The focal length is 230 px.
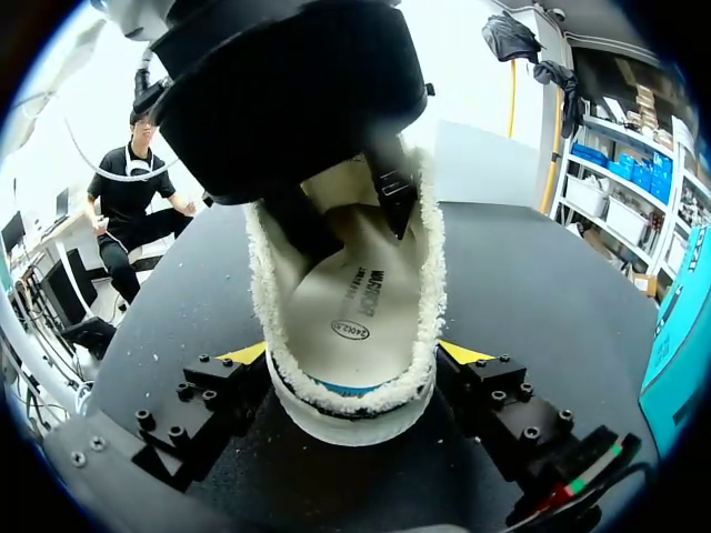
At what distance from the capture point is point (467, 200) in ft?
1.253

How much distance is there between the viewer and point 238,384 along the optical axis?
70 mm

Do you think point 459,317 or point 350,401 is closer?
point 350,401

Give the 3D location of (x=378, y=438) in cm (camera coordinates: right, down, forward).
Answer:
(0.8, 6.5, 6.9)

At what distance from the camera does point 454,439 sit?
0.079 m

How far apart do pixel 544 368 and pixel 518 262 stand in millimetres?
142

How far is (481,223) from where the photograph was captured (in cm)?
30.2

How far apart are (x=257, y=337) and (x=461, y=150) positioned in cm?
38.5

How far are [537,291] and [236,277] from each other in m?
0.273

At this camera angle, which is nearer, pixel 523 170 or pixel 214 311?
pixel 214 311

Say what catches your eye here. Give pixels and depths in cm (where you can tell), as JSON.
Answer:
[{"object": "insole", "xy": [350, 301]}, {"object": "shoe", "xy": [356, 412], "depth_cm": 6.5}]

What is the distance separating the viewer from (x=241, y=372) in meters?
0.073

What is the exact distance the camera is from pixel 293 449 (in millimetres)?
76

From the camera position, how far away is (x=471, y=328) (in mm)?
140

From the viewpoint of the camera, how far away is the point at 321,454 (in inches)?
2.95

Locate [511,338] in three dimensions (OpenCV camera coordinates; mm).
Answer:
(107, 51, 130)

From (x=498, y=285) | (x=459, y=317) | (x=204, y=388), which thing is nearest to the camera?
(x=204, y=388)

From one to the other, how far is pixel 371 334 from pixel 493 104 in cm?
173.5
